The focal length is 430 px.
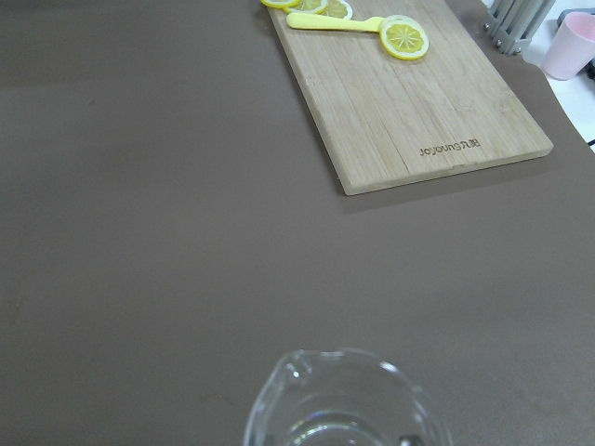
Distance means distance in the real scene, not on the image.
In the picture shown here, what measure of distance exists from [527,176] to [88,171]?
0.443 meters

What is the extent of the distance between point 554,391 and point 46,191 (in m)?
0.462

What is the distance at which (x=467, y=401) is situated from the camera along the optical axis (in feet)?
1.083

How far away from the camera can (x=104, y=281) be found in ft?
1.143

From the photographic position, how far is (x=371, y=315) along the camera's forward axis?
0.359 m

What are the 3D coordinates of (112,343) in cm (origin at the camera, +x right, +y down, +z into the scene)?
(-14.1, 9.2, 32.4)

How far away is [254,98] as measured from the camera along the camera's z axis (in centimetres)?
47.2

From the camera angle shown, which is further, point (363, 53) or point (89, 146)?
point (363, 53)

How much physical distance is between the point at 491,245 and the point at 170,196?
304 mm

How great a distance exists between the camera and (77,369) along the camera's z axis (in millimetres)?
312

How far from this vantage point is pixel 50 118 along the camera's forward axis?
1.401 ft

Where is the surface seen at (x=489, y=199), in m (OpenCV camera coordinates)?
(0.193, -0.023, 0.435)

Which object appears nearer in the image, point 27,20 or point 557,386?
point 557,386

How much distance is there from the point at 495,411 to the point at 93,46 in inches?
21.22

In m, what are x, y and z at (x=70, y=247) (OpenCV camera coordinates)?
(-0.191, 0.022, 0.360)

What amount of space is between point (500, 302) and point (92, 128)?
16.48 inches

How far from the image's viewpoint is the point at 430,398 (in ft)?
1.079

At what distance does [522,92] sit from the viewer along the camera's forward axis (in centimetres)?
51.5

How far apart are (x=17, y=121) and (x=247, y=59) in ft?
0.821

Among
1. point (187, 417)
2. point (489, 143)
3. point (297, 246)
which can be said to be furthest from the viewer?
point (489, 143)

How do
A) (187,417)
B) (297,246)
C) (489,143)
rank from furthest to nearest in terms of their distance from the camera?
(489,143)
(297,246)
(187,417)

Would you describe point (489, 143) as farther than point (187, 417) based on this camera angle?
Yes

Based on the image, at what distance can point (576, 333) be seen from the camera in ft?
1.214
